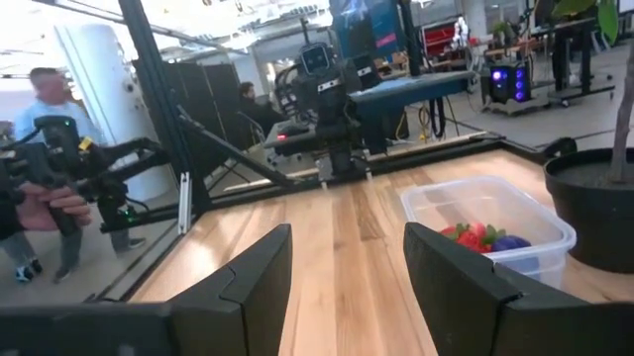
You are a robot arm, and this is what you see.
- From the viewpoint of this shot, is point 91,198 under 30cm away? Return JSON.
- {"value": false}
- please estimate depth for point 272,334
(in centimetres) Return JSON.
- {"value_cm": 8.0}
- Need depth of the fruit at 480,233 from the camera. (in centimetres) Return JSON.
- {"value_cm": 36.7}
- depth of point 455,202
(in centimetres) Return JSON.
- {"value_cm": 41.3}
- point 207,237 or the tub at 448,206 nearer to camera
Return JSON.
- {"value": "tub at 448,206"}
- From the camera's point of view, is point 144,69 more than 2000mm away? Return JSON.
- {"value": false}
